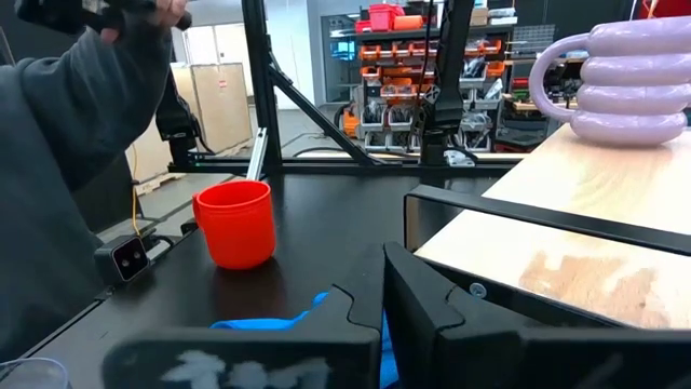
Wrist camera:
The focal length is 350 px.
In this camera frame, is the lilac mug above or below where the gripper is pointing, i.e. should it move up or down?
up
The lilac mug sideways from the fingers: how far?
right by 23.9 centimetres
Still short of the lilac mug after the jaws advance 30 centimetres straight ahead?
no
